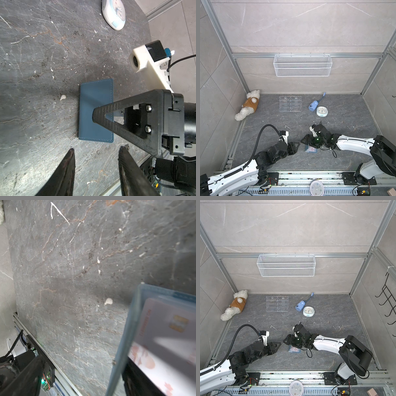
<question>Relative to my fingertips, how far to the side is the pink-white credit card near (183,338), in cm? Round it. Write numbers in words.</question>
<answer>eight centimetres right</answer>
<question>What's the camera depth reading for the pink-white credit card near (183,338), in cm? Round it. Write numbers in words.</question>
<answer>nine centimetres</answer>
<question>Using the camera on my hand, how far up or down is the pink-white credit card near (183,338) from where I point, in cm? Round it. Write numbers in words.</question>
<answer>two centimetres up</answer>
